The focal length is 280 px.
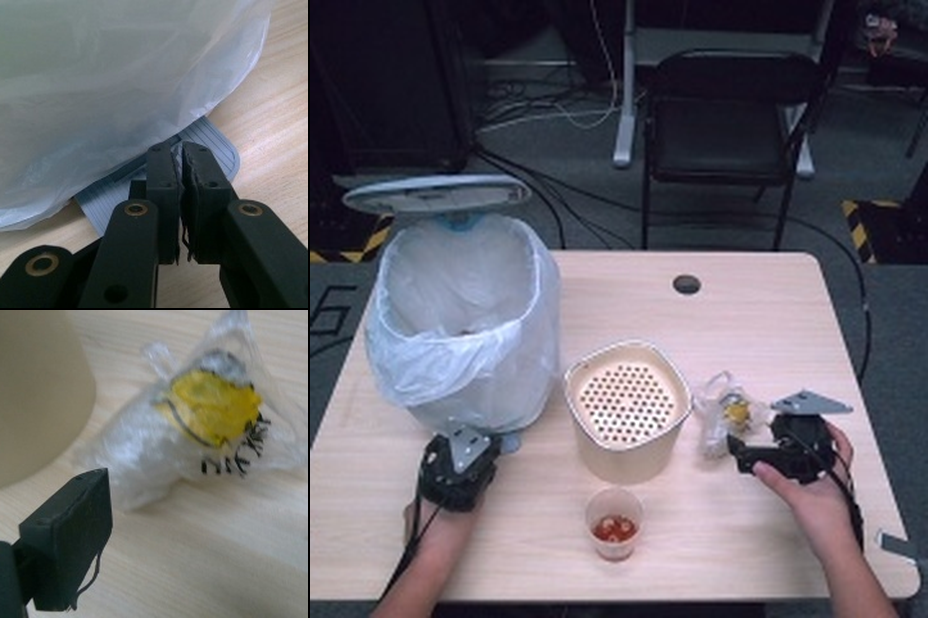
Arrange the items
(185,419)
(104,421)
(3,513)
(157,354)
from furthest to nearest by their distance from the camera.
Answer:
(157,354), (104,421), (3,513), (185,419)

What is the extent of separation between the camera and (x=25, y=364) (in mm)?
140

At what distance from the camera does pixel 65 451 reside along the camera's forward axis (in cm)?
18.6

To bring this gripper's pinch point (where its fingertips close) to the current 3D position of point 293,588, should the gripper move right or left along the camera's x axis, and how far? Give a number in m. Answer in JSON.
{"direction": "right", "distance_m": 0.040}

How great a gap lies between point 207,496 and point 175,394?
0.201ft

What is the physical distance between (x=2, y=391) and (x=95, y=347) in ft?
0.38

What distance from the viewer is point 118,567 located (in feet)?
0.47

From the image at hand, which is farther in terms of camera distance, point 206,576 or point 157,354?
point 157,354

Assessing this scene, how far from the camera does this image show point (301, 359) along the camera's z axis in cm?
19.3

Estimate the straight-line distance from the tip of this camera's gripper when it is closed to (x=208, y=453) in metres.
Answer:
0.02

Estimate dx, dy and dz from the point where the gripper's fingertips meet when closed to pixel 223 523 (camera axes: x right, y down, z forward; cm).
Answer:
(1.2, 2.5, 3.4)

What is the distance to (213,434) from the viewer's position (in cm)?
12.3

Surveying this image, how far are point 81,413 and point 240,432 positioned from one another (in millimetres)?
106

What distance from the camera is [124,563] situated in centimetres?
14.4

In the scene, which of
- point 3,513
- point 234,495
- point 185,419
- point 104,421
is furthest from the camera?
point 104,421

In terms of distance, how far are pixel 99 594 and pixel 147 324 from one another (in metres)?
0.21

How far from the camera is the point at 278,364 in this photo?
19.3cm

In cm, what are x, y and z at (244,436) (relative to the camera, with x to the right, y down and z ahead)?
(4.6, -1.4, 13.7)

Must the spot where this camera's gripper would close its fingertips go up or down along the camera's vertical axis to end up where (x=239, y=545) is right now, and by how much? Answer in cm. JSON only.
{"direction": "down", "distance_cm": 3.5}

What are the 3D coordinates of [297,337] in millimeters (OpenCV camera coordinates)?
(112, -99, 204)

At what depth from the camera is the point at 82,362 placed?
0.19 meters

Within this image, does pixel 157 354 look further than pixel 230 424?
Yes

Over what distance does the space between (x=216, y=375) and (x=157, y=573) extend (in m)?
0.10

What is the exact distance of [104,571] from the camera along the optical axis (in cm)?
14.4

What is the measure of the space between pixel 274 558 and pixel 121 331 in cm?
21.0

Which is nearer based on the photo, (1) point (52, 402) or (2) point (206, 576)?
(2) point (206, 576)

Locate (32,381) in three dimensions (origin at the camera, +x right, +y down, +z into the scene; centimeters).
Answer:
(-5.9, -4.1, 14.7)
